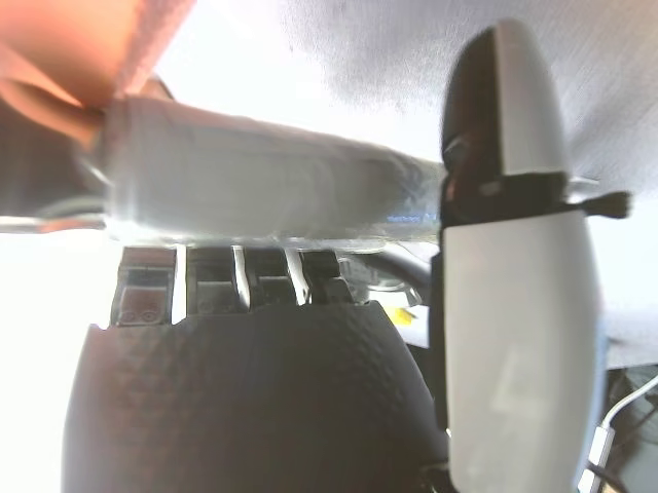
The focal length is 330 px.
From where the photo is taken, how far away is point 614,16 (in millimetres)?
96

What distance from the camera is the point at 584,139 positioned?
0.452 ft

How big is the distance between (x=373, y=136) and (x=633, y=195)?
0.452 feet

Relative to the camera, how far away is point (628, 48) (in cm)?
10.2

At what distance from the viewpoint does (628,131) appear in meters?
0.129

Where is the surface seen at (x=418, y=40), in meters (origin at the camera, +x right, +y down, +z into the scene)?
(0.034, -0.087, 0.124)

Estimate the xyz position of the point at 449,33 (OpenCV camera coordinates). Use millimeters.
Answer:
(44, -86, 118)

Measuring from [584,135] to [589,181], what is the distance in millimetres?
33

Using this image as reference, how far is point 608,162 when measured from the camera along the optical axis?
14.5 cm

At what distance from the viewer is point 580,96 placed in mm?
121

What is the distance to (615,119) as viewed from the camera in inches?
4.94

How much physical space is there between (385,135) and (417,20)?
60mm

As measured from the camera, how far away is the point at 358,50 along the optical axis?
0.135 meters

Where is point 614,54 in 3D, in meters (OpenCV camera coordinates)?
(0.098, -0.073, 0.105)

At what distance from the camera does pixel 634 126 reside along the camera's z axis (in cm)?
12.6
